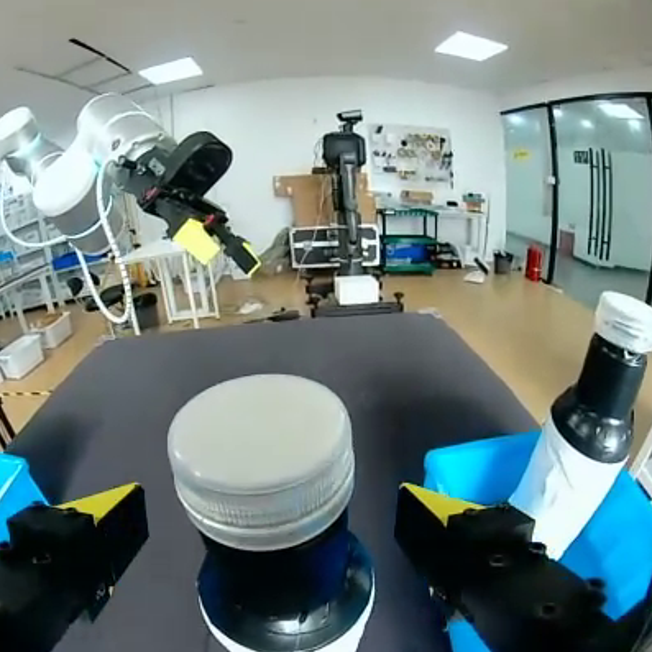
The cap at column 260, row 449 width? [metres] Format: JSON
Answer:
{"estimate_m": 0.036}
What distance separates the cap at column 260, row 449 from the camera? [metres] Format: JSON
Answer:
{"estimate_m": 0.065}
